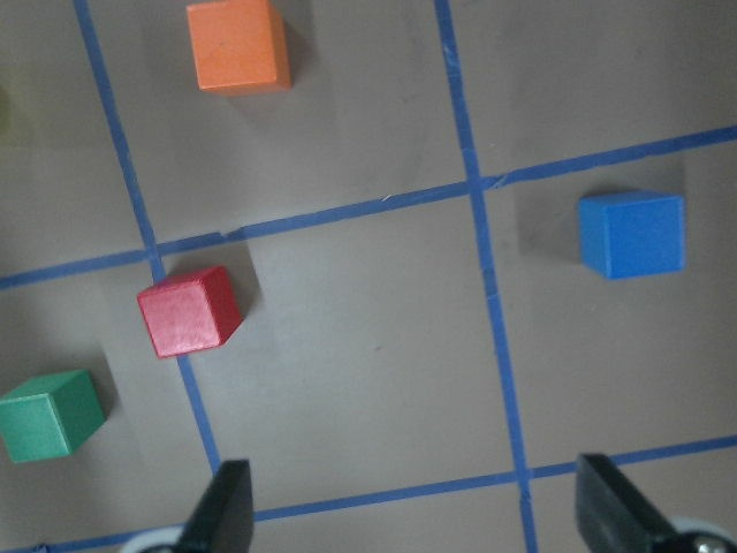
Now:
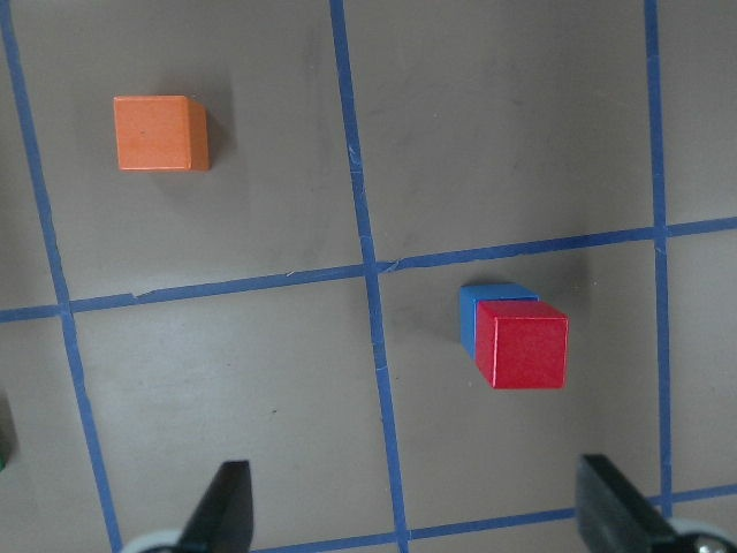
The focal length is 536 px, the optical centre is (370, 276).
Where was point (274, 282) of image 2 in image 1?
[369, 209]
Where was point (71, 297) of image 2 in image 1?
[158, 240]
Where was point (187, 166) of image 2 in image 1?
[272, 78]
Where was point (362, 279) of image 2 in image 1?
[466, 198]
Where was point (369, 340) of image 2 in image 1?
[476, 266]
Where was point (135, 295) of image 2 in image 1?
[223, 233]
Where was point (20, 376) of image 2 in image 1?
[114, 326]
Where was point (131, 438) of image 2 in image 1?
[231, 384]
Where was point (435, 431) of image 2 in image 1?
[554, 362]
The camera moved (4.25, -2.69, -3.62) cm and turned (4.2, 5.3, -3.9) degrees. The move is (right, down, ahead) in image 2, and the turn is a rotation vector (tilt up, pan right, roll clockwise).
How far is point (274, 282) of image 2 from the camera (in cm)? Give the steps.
Same point in image 1: (369, 209)
Lens distortion: small
With the camera's turn undone = (369, 209) rotated by (-4.2, -5.3, 3.9) degrees = (323, 247)
Parallax in x = 323 - 274 = 49 px
Pixels from centre = 323 - 370 = -47 px
Depth = (focal length · move right - pixels from centre · move ahead) / parallax = (536 · 4.25 - (-47) · (-3.62)) / 49 = (2278 - 170.14) / 49 = 2107.86 / 49 = 43.0 cm
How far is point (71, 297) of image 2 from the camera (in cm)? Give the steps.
Same point in image 1: (158, 240)
Lens distortion: small
With the camera's turn undone = (158, 240) rotated by (-4.2, -5.3, 3.9) degrees = (101, 262)
Parallax in y = 262 - 297 = -35 px
Pixels from centre = 262 - 276 = -14 px
Depth = (focal length · move down - pixels from centre · move ahead) / parallax = (536 · (-2.69) - (-14) · (-3.62)) / (-35) = (-1441.84 - 50.68) / (-35) = -1492.52 / (-35) = 42.6 cm
